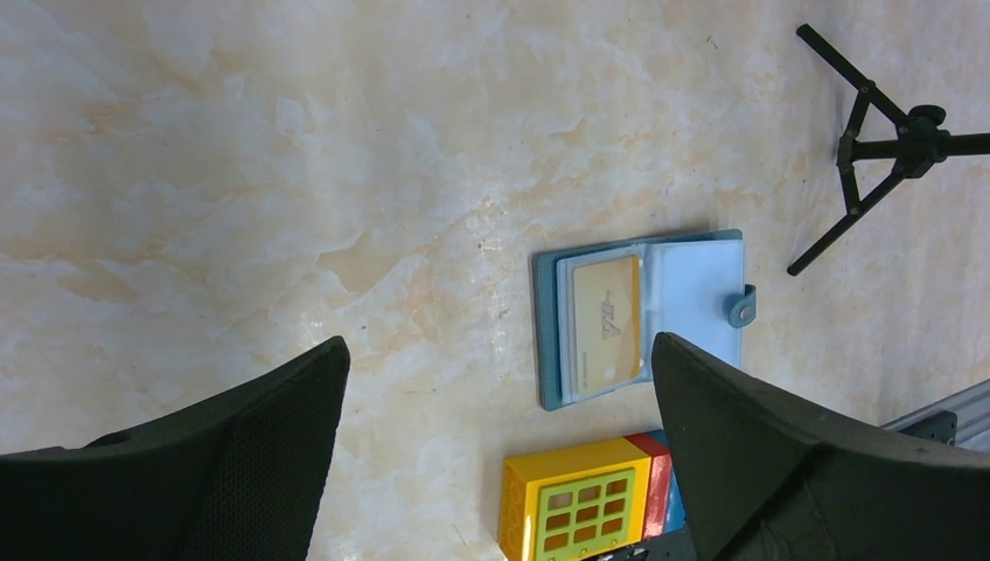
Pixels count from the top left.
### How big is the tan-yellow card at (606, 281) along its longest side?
8.4 centimetres

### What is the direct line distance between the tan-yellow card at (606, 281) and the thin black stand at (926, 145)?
25.2 centimetres

